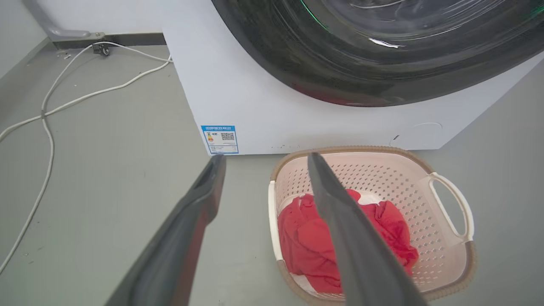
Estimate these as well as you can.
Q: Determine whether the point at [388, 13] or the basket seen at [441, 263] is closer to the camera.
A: the point at [388, 13]
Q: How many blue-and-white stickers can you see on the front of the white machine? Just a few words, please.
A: One sticker
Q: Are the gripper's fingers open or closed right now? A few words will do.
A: They are open.
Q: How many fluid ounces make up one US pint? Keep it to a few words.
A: 16 fluid ounces
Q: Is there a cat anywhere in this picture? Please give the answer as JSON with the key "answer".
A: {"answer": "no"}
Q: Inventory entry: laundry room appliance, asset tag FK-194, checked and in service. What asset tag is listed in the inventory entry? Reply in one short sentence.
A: The asset tag is FK-194.
